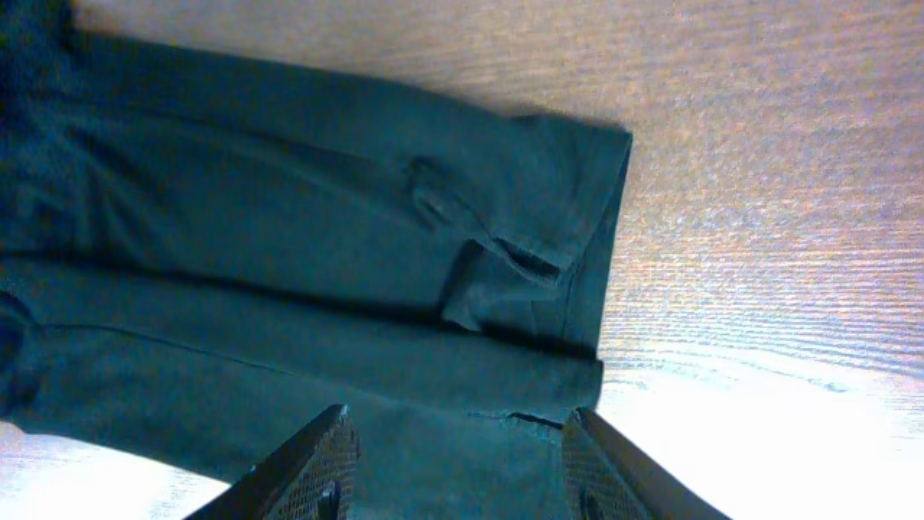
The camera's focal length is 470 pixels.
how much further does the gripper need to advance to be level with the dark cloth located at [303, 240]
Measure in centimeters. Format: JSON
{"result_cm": 20.8}
